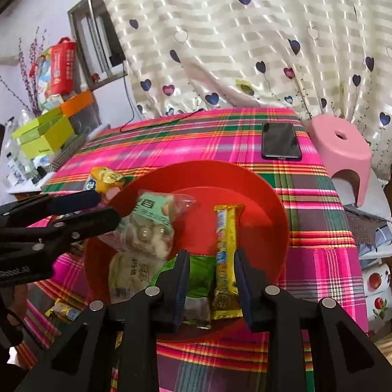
The pink stool at (340, 149) appears at a camera distance of 37.8 centimetres.
The 3D distance between the yellow snack bar at (224, 251) and point (278, 132) comes to 31.6 centimetres.
The distance from the camera to the pale packet at (128, 273) is 17.6 centimetres.
The camera is separated from the black phone at (280, 141) by 33.7 centimetres.
As the crow flies, point (158, 158) to the green label at (153, 209) is 23.1 centimetres.
Subtracting the depth of the yellow snack bar at (224, 251) from that of the red bowl at (259, 193) gives 4.2 centimetres.
Of the two, the green label at (153, 209) and the green packet at (198, 273), the farther is the green label.
The direct distance between point (55, 166) and the red bowl at (259, 193) works out to 73.2 centimetres.
